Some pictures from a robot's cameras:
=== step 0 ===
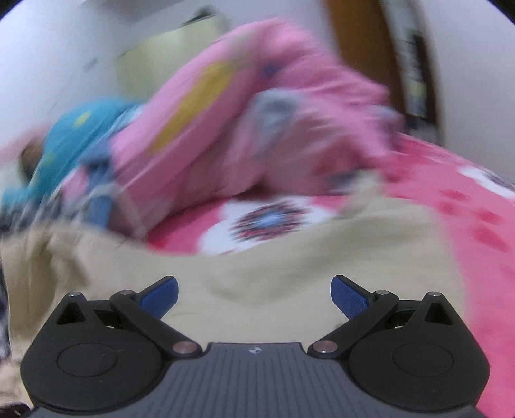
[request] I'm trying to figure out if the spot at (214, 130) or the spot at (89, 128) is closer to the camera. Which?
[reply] The spot at (214, 130).
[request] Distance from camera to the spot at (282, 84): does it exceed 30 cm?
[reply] Yes.
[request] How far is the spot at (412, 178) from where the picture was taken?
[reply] About 49.4 cm.
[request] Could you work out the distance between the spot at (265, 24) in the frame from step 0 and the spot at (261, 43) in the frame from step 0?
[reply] About 8.4 cm.
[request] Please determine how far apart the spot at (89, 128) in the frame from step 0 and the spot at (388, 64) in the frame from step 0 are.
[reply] About 259.7 cm.
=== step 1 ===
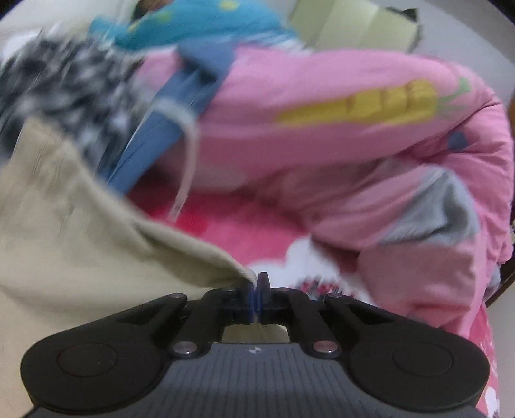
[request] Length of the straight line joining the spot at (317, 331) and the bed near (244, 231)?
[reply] About 28.3 cm.
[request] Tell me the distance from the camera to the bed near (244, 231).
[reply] About 34.6 cm.
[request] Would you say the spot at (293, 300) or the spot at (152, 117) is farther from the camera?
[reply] The spot at (152, 117).
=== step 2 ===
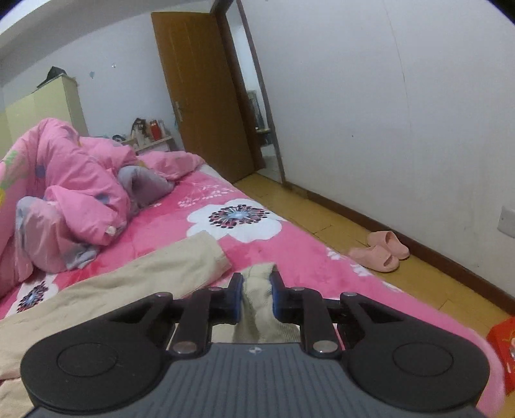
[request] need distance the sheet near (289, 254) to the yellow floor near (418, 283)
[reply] About 82.1 cm.
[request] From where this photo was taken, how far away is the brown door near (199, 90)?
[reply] About 205.4 cm.
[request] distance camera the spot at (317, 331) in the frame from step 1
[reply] About 6.6 cm.
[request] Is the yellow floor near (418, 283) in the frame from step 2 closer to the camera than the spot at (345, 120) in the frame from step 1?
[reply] No.
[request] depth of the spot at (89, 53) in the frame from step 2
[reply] About 163.7 cm.
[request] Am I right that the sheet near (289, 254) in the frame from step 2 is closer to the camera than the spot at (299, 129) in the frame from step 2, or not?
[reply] Yes.
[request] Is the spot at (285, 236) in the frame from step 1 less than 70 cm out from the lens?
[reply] Yes.
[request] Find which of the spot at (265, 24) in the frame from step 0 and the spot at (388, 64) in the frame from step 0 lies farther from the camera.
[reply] The spot at (388, 64) in the frame from step 0.
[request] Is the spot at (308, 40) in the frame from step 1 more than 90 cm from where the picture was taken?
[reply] Yes.
